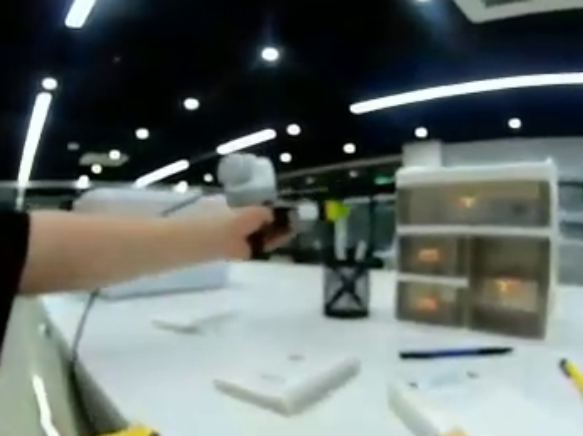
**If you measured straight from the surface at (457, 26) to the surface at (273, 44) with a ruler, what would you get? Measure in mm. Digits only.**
1755

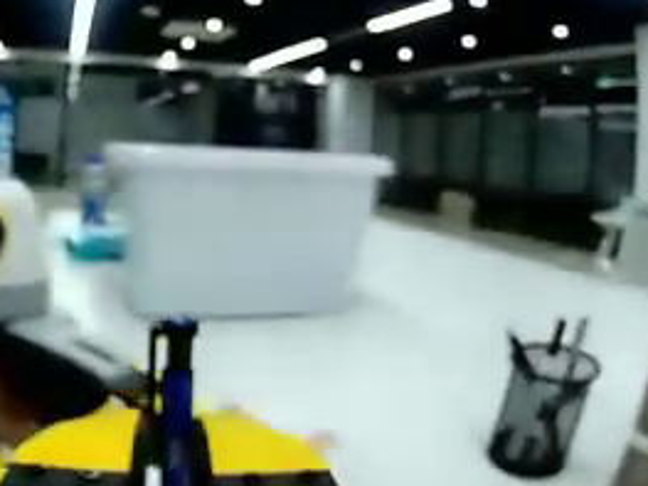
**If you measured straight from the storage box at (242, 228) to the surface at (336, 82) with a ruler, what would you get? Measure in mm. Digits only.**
5843

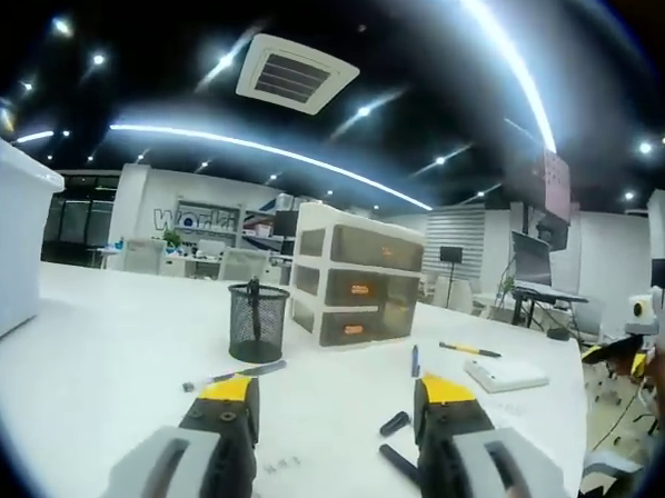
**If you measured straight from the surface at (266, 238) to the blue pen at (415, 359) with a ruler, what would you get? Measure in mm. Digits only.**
4857

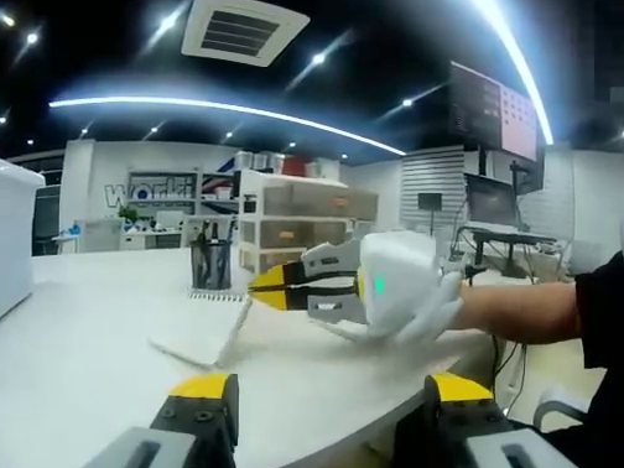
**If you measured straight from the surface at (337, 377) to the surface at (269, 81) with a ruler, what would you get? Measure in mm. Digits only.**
3604

